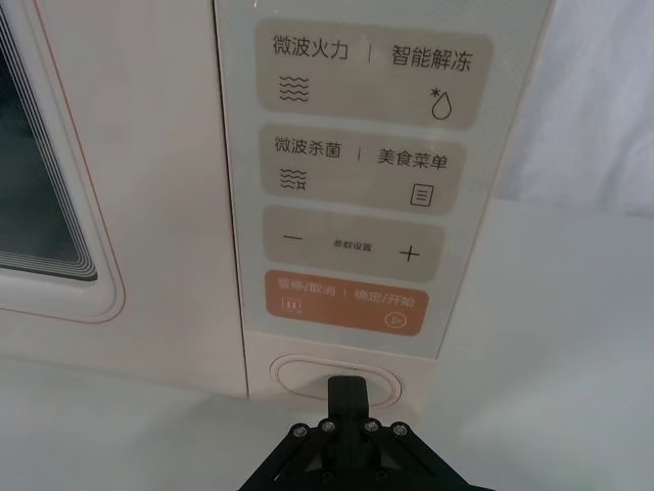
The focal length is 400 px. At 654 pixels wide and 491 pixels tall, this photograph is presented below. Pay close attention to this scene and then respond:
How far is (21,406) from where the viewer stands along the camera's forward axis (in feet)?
0.658

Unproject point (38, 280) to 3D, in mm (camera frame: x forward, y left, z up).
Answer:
(176, 127, -14)

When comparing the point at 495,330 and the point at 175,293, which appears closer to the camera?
the point at 175,293

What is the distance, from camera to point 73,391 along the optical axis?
209mm

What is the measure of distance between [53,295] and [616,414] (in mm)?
293

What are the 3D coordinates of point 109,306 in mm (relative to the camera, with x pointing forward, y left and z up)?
(173, 93, -25)

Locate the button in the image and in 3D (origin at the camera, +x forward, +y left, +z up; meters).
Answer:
(325, 375), at (0.174, 0.000, -0.055)

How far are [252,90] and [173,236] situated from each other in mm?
63

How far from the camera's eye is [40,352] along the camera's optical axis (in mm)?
204

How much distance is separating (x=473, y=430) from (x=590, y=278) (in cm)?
18.4

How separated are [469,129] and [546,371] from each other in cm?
19.5

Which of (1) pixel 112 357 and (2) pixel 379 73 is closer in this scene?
(2) pixel 379 73

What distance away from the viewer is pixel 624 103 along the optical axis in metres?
0.422

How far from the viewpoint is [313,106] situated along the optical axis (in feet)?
0.357

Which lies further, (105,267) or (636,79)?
(636,79)

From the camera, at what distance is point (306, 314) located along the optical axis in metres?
0.154

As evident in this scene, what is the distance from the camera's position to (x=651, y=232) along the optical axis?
37.7cm

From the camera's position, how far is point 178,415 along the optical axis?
0.665ft
